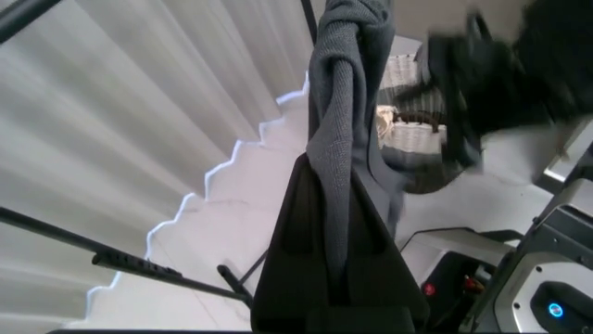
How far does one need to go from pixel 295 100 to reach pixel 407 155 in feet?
2.686

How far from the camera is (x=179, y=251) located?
141.1 cm

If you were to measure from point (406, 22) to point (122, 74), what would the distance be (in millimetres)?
1381

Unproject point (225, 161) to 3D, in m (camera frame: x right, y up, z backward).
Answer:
(-0.358, 0.036, -1.565)

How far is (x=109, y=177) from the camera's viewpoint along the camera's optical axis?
3.900 feet

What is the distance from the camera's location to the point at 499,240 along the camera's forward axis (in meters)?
0.859

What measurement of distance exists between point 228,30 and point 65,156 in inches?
29.78

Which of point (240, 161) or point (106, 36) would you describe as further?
point (240, 161)

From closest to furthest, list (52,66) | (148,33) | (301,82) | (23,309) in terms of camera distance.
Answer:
(52,66)
(148,33)
(23,309)
(301,82)

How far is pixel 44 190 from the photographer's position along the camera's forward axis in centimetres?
105.3

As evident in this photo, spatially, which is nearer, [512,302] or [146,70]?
[512,302]

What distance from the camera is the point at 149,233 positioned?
4.823 ft

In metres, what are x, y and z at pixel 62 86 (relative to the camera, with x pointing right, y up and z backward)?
(-0.723, 0.256, -0.926)

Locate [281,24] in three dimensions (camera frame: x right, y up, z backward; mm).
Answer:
(-61, 655, -1360)

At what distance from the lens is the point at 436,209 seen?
117.2cm

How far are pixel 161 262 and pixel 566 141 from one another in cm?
174.4

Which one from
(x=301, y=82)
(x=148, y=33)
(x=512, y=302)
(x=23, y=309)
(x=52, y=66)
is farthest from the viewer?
(x=301, y=82)

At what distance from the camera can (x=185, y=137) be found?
1.348m

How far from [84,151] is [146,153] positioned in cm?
22.3

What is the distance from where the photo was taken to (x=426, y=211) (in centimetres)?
117.9

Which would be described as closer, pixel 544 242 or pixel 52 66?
pixel 544 242

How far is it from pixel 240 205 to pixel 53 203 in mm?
720

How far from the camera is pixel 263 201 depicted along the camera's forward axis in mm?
1415
